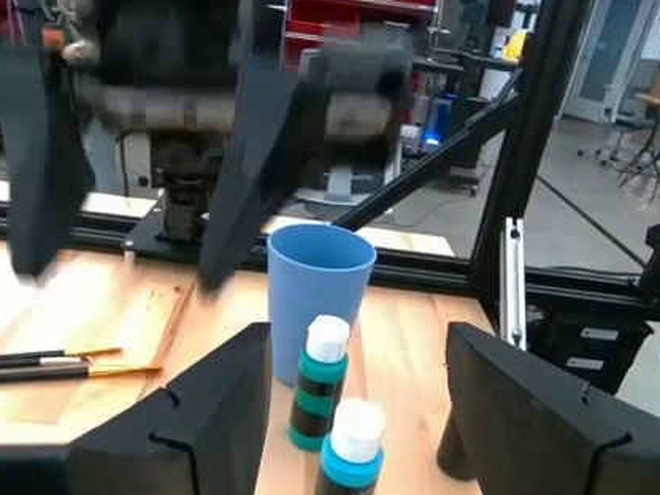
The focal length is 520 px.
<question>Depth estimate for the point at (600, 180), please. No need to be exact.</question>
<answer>4.97 m</answer>
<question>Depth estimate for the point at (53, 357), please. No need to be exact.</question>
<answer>0.41 m</answer>
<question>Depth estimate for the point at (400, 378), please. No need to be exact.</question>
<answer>0.46 m</answer>
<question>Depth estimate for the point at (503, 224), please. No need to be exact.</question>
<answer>0.58 m</answer>
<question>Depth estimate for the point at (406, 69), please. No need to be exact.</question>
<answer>0.18 m</answer>
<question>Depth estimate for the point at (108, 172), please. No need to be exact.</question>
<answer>2.31 m</answer>
